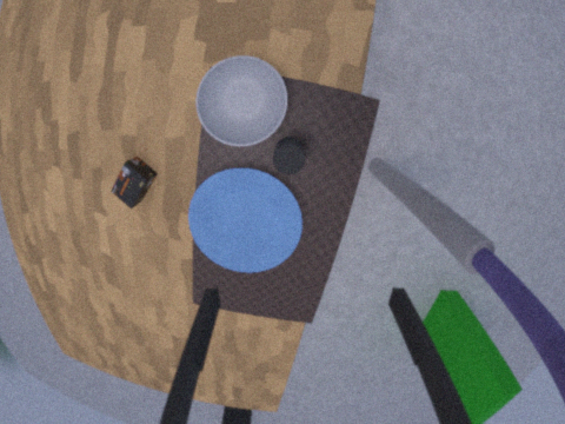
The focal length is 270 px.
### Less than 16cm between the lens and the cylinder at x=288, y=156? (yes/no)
no

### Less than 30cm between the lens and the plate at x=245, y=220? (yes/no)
no

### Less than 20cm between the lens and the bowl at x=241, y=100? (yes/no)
no

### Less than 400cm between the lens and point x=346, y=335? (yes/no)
yes

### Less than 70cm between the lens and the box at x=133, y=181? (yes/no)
yes

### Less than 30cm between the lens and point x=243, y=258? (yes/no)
no

